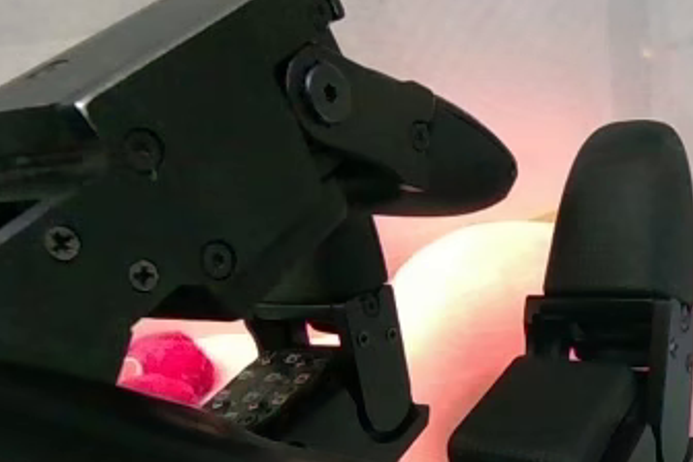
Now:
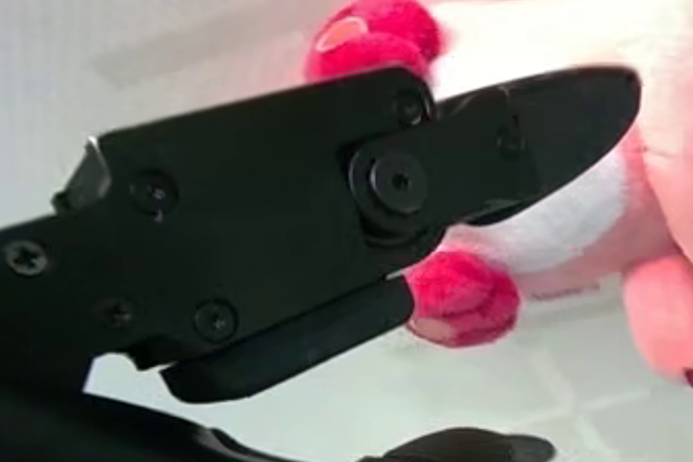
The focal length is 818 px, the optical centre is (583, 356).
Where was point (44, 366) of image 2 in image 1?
on the gripper
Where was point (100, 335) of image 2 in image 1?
on the gripper
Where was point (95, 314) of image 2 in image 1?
on the gripper
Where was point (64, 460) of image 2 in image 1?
on the gripper
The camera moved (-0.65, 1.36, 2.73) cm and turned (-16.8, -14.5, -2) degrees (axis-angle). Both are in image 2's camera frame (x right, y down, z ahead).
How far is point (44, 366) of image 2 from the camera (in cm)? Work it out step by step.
In image 1: it moves with the camera, so can't triangulate
Depth ≈ 6.6 cm
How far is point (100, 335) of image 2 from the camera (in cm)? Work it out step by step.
In image 1: it moves with the camera, so can't triangulate
Depth ≈ 6.9 cm
